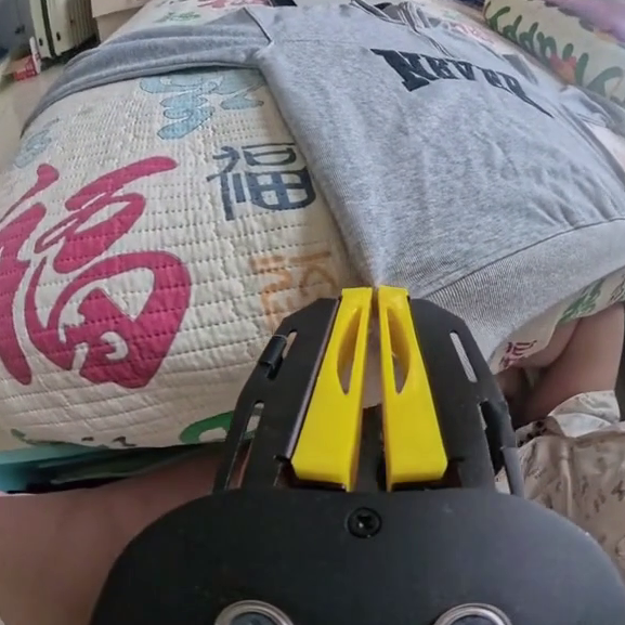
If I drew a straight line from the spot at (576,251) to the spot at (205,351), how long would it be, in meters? 0.479 meters
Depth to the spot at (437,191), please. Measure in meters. 0.319 meters
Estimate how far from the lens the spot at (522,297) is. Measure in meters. 0.287 meters
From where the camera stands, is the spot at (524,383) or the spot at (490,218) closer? the spot at (490,218)
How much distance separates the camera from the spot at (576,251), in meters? 0.312 meters
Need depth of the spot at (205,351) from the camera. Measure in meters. 0.264 meters
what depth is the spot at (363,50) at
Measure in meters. 0.468 meters
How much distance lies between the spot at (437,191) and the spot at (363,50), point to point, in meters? 0.419 meters
